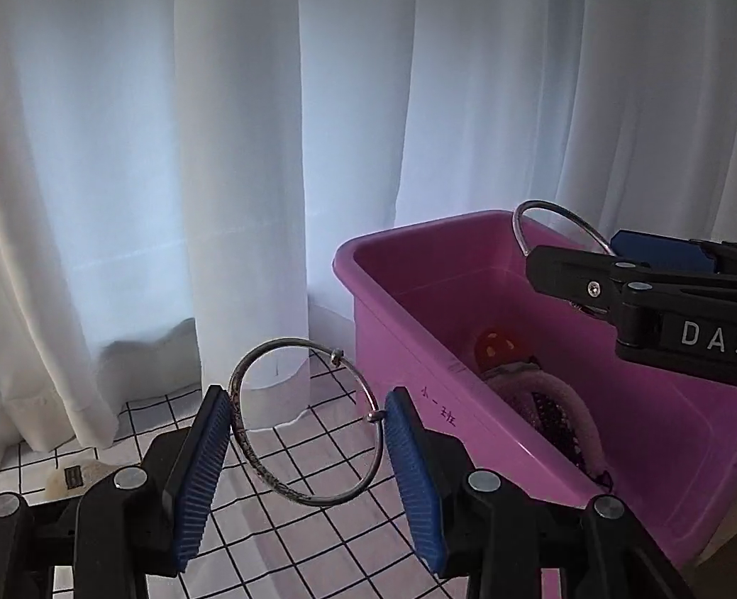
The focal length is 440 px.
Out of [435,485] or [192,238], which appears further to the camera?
[192,238]

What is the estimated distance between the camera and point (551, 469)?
0.655 feet

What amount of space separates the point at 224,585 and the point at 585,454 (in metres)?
0.335

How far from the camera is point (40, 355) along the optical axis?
28.5 centimetres

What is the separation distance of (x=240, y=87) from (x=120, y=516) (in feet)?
0.850

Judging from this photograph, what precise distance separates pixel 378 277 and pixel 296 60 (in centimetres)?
20.7

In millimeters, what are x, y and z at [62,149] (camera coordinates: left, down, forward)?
(239, -120, 269)

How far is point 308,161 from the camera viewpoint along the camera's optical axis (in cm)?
39.8

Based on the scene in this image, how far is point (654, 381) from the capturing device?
0.361 m

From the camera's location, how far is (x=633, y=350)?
0.105 m

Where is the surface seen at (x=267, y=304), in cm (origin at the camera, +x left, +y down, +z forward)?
(8.1, 0.4, 34.3)

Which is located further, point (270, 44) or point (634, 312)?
point (270, 44)

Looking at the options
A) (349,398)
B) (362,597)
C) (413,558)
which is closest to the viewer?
(362,597)

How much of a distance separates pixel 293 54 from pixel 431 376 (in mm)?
245

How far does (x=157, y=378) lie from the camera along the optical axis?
438 mm

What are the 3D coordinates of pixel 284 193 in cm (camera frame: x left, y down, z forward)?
(6.1, -7.8, 31.0)

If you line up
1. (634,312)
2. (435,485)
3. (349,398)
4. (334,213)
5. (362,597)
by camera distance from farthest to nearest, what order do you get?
(349,398) > (334,213) > (362,597) > (634,312) > (435,485)

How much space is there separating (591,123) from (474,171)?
17.5cm

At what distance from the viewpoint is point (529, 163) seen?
482mm

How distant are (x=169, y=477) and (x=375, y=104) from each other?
34.9 centimetres

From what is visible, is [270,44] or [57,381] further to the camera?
[57,381]

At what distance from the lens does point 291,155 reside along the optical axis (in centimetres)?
30.4

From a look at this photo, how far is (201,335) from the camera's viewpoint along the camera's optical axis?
1.204 ft
